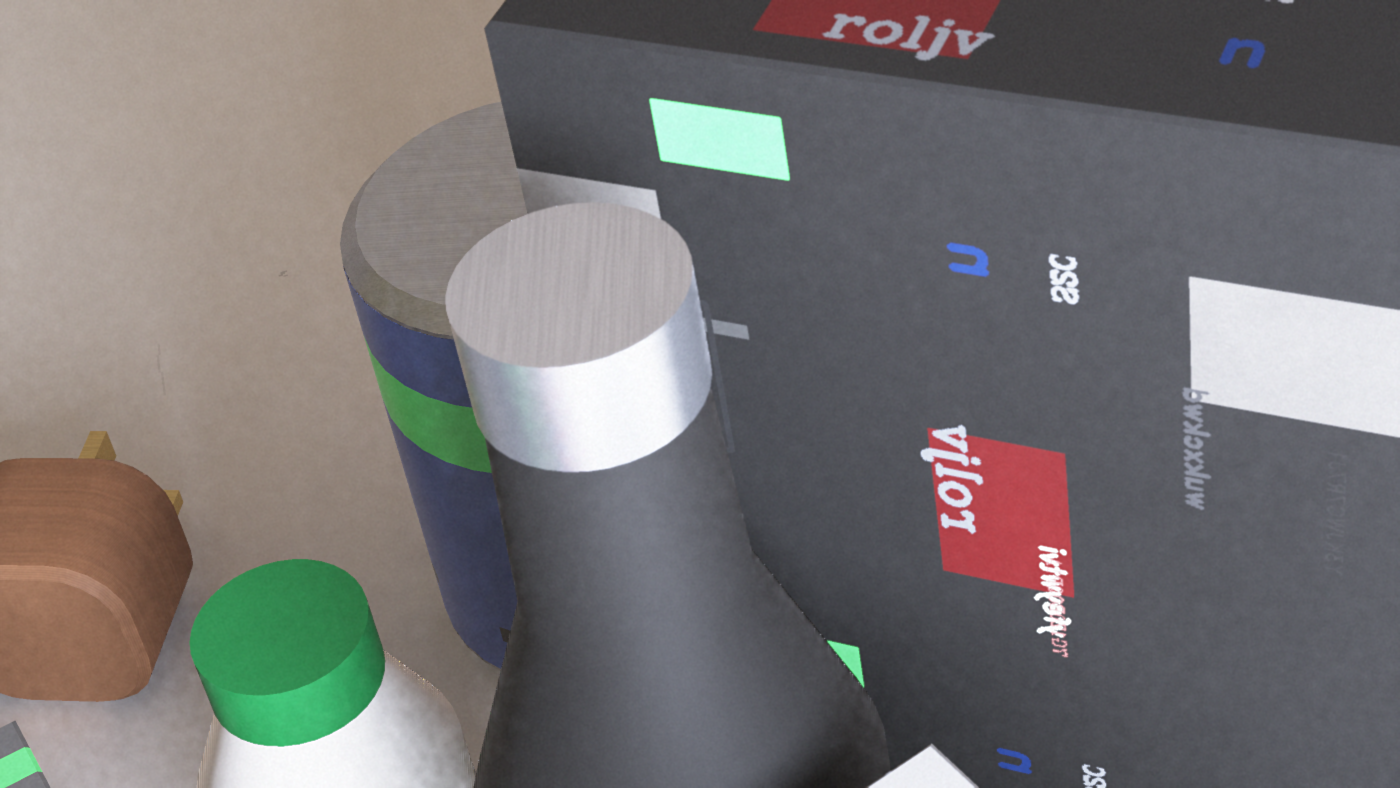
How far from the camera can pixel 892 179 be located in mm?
335

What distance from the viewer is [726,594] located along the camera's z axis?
0.347m

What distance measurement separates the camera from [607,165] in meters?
0.354

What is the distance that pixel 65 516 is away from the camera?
581mm

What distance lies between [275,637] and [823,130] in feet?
0.510

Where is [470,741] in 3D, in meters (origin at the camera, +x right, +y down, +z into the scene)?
(-0.049, 0.074, 0.577)

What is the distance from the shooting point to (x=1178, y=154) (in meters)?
0.315

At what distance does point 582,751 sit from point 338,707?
0.097m

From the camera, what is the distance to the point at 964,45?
1.074 feet

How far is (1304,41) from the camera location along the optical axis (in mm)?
319

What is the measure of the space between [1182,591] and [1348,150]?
0.082 m

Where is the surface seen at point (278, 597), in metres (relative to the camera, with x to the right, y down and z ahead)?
(-0.070, 0.034, 0.449)

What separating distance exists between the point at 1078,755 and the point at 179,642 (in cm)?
27.4

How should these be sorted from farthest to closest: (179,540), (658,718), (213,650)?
1. (179,540)
2. (213,650)
3. (658,718)

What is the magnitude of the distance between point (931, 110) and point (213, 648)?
177 mm

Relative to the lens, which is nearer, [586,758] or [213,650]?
[586,758]

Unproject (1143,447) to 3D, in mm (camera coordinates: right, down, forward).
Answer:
(58, 7, 350)

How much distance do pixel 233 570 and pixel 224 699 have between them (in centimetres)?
19.0

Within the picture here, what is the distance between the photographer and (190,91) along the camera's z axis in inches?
30.29

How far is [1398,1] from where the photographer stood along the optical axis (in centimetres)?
32.2

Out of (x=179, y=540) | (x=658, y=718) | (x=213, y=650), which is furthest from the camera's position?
(x=179, y=540)

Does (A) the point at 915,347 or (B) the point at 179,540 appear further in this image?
(B) the point at 179,540
